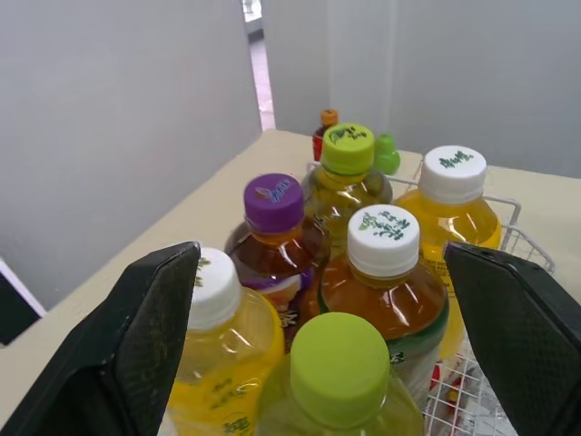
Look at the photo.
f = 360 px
Turn this picture upside down. Is the yellow bottle at (x=448, y=206) then on the left or right of the purple-capped bottle at (x=279, y=250)?
=> left
For an arm entering from the left edge of the camera's view, which of the yellow bottle at (x=448, y=206) or the purple-capped bottle at (x=279, y=250) is first in line?
=> the purple-capped bottle
